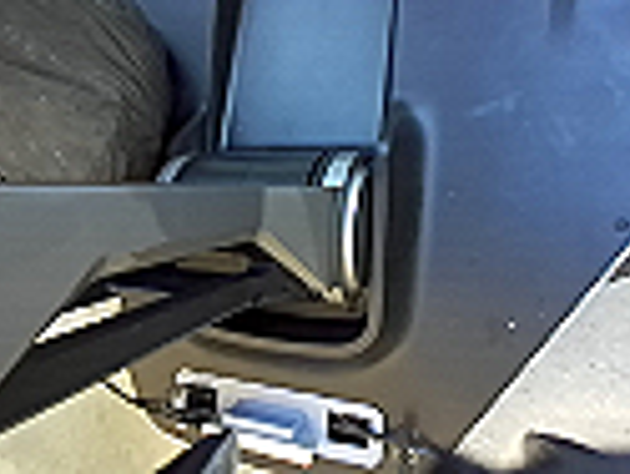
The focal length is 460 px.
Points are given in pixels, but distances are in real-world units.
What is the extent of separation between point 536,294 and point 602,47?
0.19 m

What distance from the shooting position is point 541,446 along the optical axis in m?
0.09

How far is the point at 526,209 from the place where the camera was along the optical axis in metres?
0.35

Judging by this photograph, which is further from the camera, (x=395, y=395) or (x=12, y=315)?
(x=395, y=395)

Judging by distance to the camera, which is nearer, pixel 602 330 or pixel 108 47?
pixel 108 47

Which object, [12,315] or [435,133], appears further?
[435,133]

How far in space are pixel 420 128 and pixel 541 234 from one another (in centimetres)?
12.7

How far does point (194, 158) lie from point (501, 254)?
25.9 cm

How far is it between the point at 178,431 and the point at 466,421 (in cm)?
31.2

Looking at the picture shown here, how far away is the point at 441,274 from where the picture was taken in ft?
1.23

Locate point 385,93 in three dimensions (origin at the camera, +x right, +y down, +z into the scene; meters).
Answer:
(0.061, -0.123, 0.389)

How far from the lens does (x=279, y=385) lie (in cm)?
42.6

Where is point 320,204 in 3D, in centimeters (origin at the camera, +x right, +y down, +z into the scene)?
(0.3, -2.2, 29.9)

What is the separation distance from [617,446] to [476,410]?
0.37 metres

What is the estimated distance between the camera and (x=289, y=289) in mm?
318

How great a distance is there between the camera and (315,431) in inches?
16.39

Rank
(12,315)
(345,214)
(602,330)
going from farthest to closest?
(602,330)
(345,214)
(12,315)

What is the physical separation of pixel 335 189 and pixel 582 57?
211 millimetres

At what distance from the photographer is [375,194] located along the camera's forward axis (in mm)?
353

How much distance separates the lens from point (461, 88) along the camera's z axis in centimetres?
36.6

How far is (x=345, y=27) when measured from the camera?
0.41m

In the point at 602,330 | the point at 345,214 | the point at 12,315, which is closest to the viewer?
the point at 12,315

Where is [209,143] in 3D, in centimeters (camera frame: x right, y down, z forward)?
(-10.6, -9.4, 46.1)
